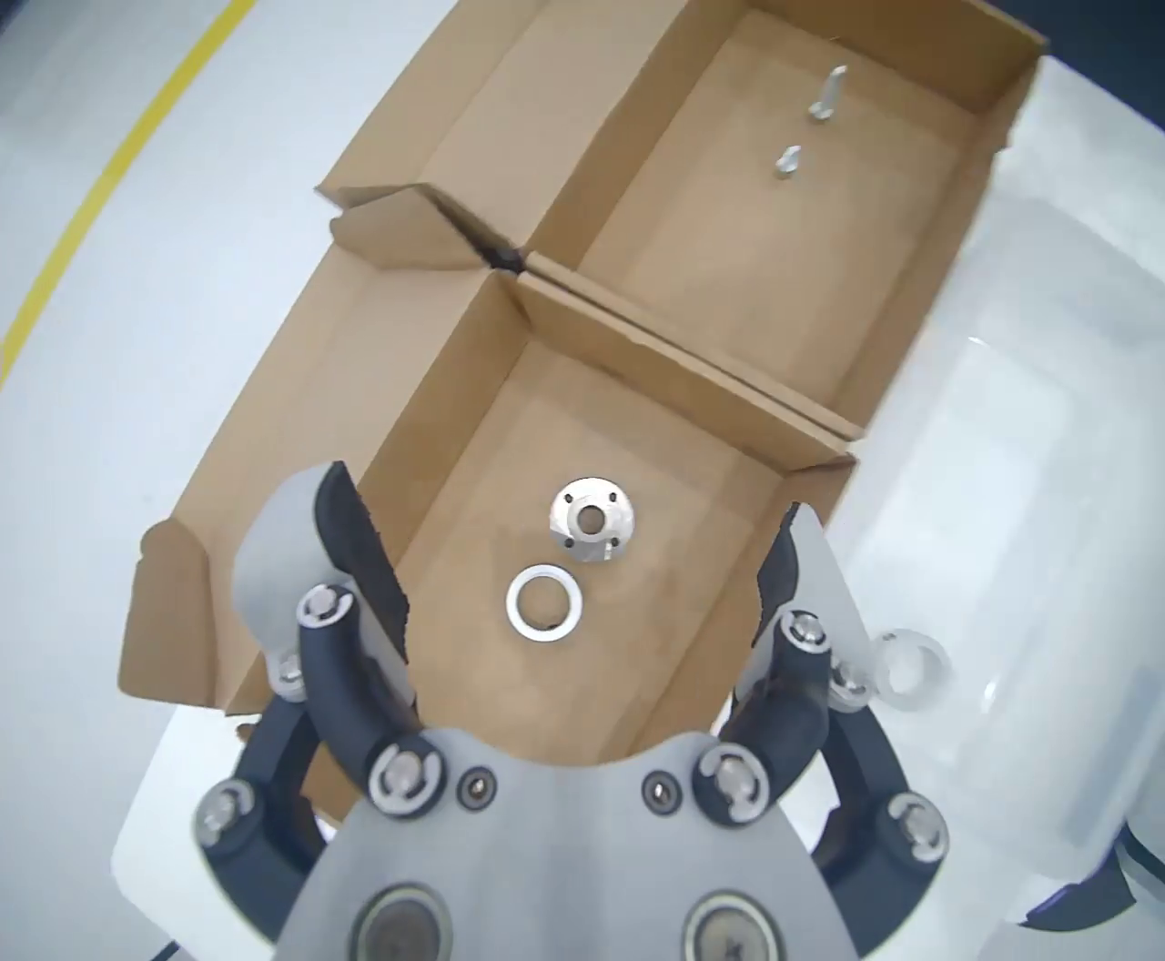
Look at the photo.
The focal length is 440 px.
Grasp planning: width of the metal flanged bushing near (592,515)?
Roughly 5.5 centimetres.
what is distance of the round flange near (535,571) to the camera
Roughly 28.4 centimetres.
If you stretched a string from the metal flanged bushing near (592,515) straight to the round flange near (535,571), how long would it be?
Roughly 5.3 centimetres.
